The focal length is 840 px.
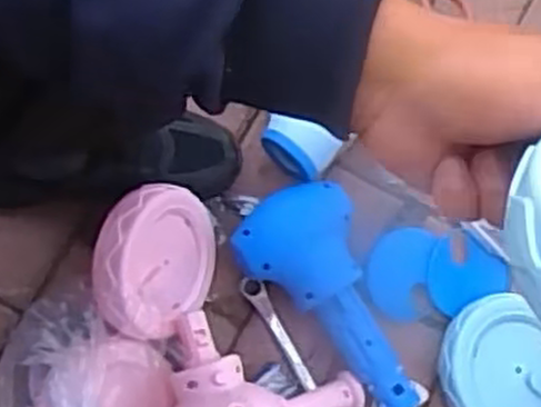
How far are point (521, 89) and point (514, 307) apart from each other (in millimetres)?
575

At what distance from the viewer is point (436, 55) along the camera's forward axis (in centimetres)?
32.4

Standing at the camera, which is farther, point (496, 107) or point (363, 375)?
point (363, 375)

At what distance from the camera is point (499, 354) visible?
33.34 inches

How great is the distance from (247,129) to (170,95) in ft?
1.741

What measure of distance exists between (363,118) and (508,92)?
0.205 feet

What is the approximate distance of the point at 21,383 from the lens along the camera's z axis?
723mm

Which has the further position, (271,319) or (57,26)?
(271,319)

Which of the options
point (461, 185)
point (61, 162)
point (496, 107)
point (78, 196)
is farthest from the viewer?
point (78, 196)

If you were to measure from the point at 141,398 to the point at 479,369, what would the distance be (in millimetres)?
329

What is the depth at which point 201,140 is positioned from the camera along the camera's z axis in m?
0.854

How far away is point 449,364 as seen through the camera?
84.9 cm

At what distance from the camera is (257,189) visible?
898 mm

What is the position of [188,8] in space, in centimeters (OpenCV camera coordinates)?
(-3.3, -7.8, 32.9)

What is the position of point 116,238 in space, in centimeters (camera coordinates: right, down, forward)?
(-13.9, 3.1, 75.4)

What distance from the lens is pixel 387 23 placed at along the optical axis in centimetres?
33.2

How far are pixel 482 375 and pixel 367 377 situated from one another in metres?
0.116

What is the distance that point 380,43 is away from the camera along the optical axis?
0.333 m

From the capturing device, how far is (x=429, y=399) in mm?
875

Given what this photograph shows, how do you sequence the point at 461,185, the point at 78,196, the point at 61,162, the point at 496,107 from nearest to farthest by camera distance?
the point at 496,107 → the point at 461,185 → the point at 61,162 → the point at 78,196

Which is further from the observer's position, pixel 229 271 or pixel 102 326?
pixel 229 271

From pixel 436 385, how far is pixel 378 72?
60.5cm

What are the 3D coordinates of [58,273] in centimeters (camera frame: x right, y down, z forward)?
(-21.8, 7.0, 86.4)
